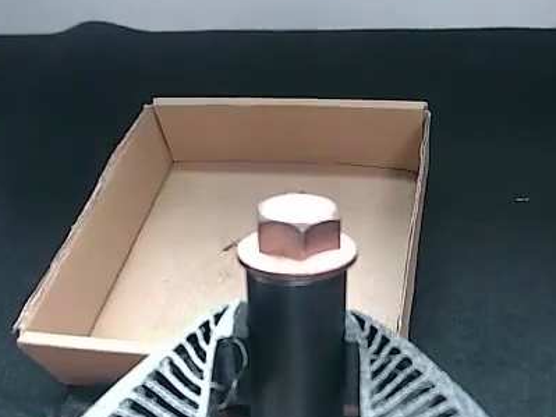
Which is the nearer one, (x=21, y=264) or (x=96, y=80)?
(x=21, y=264)

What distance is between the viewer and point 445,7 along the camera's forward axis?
42.7cm

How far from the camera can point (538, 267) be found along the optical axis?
29.3 cm

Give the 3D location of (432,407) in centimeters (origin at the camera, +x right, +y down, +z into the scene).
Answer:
(2.4, 3.1, 9.6)

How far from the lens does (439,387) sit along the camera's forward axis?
100 millimetres

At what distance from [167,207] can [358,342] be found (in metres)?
0.260

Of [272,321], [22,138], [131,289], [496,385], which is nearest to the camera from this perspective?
[272,321]

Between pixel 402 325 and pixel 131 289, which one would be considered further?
pixel 131 289

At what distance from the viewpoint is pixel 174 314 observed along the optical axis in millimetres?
312

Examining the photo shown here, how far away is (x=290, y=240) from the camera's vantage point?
0.365 feet

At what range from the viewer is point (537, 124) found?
0.359 m

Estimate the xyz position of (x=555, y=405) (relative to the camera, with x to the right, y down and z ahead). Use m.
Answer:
(0.111, 0.079, 0.248)

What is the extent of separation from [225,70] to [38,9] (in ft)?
0.554

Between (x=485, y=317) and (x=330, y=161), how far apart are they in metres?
0.127

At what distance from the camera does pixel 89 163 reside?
0.408 metres

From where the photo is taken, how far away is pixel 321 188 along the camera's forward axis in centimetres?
35.1

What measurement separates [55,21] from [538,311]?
42.3cm

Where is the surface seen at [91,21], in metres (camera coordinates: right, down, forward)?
(-0.146, -0.146, 0.508)

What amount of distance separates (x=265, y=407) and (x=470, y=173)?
0.825ft

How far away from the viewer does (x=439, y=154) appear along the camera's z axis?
35.9cm

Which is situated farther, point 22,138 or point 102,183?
point 22,138

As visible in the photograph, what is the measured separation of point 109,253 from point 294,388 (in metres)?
0.224

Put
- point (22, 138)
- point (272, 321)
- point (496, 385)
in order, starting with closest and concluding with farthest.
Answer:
point (272, 321) < point (496, 385) < point (22, 138)
